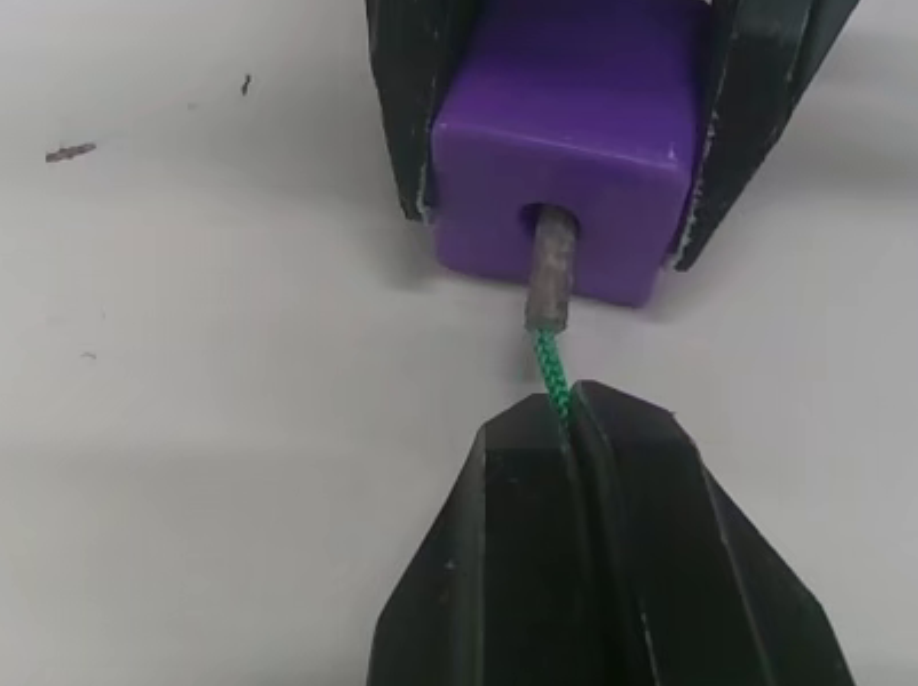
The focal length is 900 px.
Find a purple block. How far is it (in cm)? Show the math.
Pixel: (568, 110)
Endpoints: (442, 108), (695, 158)
Size in pixels = √((695 - 442)² + (158 - 108)²) = 258 px
True size ≈ 2.8 cm
Depth = focal length × true size / size in pixels = 900 × 2.8 / 258 = 9.8 cm
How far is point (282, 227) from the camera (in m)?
0.124
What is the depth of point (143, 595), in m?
0.097
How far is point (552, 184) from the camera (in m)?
0.102
